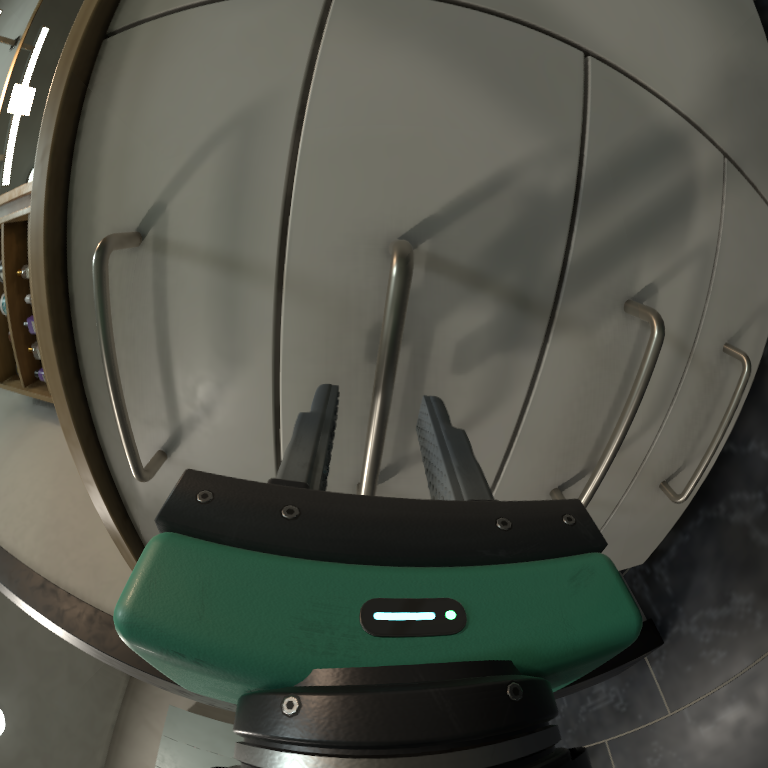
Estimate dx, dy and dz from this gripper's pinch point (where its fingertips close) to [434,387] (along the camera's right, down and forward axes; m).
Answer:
(0.033, -0.010, 0.033)

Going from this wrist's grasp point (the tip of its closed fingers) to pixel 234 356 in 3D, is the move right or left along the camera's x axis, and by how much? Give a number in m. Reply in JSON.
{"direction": "left", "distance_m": 0.087}

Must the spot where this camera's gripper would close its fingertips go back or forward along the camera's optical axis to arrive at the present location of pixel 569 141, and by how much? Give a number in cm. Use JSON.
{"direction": "back", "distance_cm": 3.1}

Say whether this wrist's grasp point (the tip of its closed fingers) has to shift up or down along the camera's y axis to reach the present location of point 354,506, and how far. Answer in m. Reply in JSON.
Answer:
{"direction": "down", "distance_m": 0.016}

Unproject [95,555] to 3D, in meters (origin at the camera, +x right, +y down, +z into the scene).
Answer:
(-0.477, 0.284, 0.342)

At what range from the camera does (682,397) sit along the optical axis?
211 mm

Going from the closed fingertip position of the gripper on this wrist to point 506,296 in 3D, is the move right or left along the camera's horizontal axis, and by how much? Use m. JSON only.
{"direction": "right", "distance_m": 0.072}

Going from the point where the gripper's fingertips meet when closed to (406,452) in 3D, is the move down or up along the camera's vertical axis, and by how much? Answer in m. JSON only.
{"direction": "down", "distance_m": 0.034}

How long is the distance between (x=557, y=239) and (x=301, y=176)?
0.479 feet

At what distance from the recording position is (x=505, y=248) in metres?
0.163

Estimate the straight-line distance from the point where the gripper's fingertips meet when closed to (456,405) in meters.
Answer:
0.062

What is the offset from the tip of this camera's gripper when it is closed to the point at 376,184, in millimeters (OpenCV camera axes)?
(-1, -114, -17)

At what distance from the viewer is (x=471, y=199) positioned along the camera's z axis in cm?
15.1

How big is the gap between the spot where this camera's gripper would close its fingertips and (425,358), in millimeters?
45

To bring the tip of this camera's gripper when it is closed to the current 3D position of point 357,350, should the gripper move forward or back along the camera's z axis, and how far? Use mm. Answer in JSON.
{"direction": "forward", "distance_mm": 21}

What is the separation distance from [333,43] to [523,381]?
0.235 m

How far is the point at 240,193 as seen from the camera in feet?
0.474

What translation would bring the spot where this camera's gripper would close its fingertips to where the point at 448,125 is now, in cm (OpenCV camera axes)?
(3.6, -14.7, -3.1)

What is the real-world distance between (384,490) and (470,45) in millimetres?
297

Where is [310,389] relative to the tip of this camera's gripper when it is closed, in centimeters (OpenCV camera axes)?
(-4.2, -0.8, 3.0)
